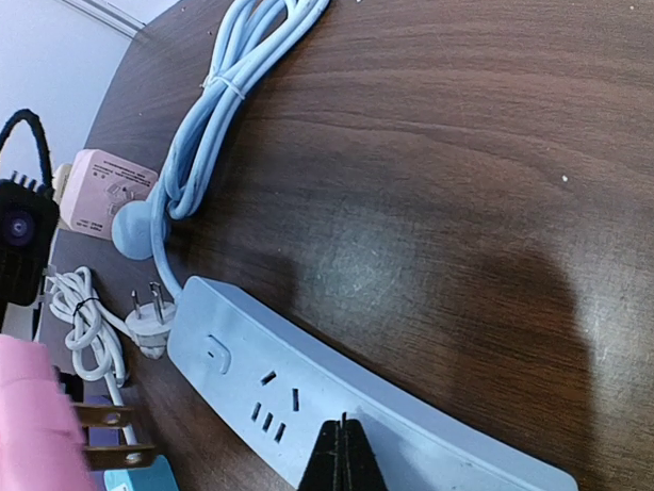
Operator: How far into the scene is pixel [529, 247], counting from the camera? Give it in millimeters.
Robot: ~103 mm
Operator: Give the depth of pixel [289, 166] relative to the camera. Give it in millimeters.
Robot: ~174 mm
Operator: 200 mm: is pixel [387, 382] farther than that from the camera? Return a boolean.
Robot: false
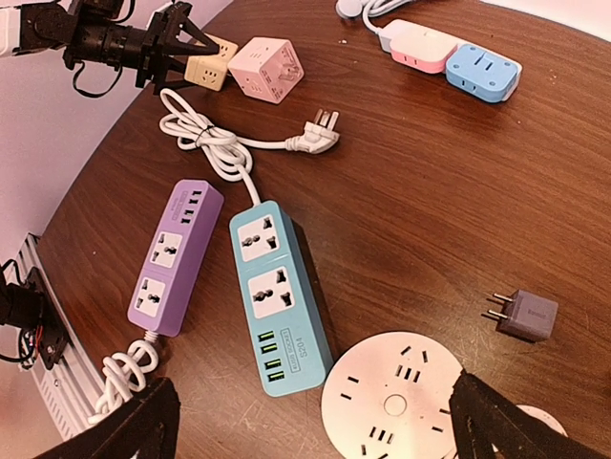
Operator: How far into the scene is pixel [402, 154], counting from the camera? Give it in millimeters.
Robot: ~293 mm
Operator: Give the depth of pixel [89, 412] relative to the camera. Give it in millimeters.
Robot: ~280 mm
Operator: 550 mm: is pixel [301, 250] farther than that from the camera? Return a boolean.
Robot: false
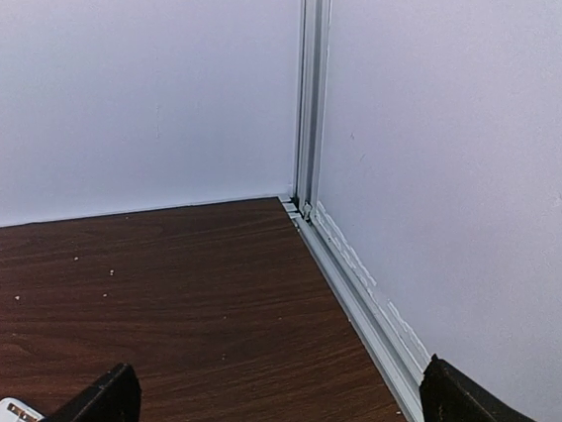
Operator: How far into the scene is pixel [77, 186], counting from the camera? Give it in millimeters.
Robot: ~419 mm
Operator: Give the depth of pixel [246, 145] relative to the camera. Give it in millimeters.
Robot: ~467 mm
Operator: 380 mm: is pixel [280, 361] farther than that from the camera? Return a boolean.
Robot: false
